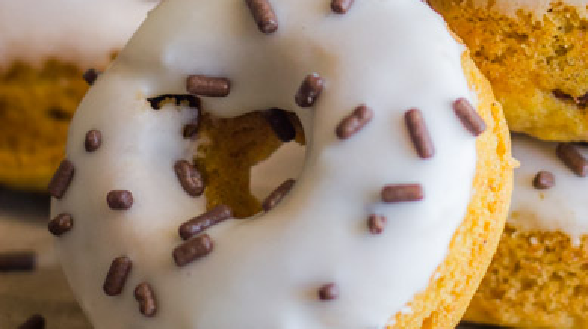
**Range to the mini donut located at (331, 198)?**
roughly 32.7 centimetres

**i need the depth for the donut hole located at (247, 157)**
roughly 35.4 centimetres

**Can you estimate how far the donut hole located at (247, 157) is from the mini donut located at (331, 198)?**
roughly 3.1 centimetres

